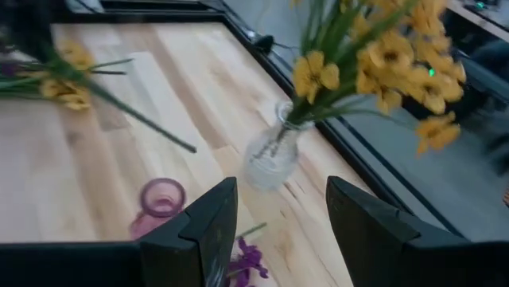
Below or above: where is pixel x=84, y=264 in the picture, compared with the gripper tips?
below

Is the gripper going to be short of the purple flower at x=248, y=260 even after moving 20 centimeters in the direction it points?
no

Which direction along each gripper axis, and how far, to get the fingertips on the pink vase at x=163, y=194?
left 9.2 centimeters; down 6.2 centimeters; forward 9.9 centimeters

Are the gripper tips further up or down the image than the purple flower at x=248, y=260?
up

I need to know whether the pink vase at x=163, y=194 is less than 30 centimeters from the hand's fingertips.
yes

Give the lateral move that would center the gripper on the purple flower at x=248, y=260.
left 2.1 centimeters

